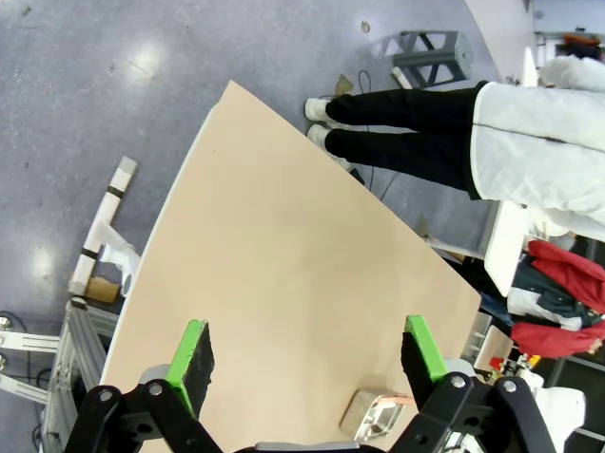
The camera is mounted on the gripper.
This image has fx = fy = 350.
Could you estimate how far the surface at <387, 11> is from the camera, in centimetres? Round it. Number only. Answer: 185
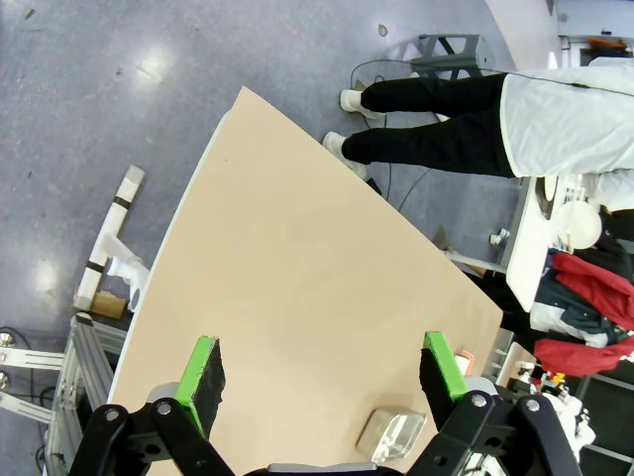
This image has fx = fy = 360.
Could you estimate how far the surface at <321, 102> is from the camera, in centimetres? Round it. Number only. Answer: 154
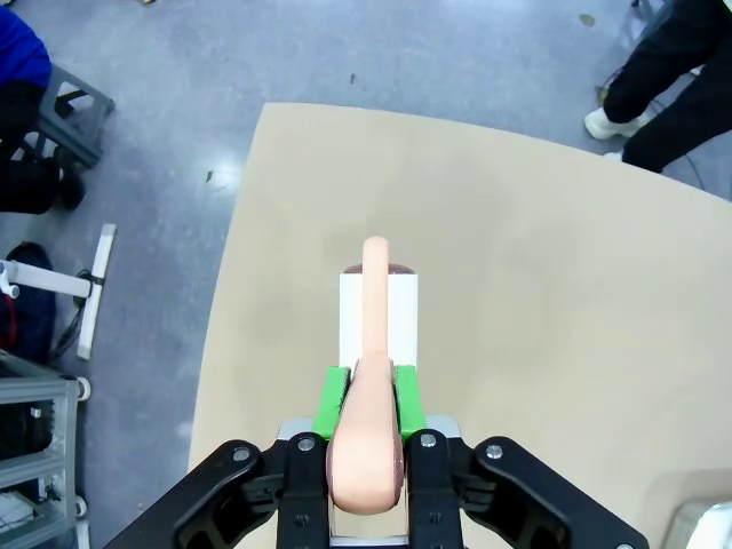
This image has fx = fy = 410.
Could you estimate how far the surface at <233, 297> is from the camera, in centimetres? Round it. Number only. Answer: 38
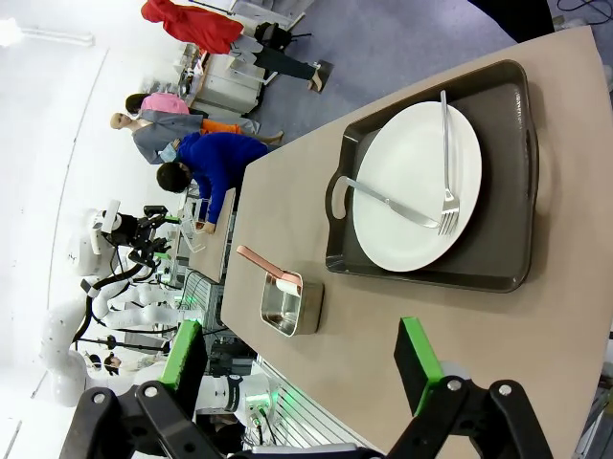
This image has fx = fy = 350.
Could you estimate how far the surface at <600, 163> is from the camera, in centimetres? Round it. Number only. Answer: 26
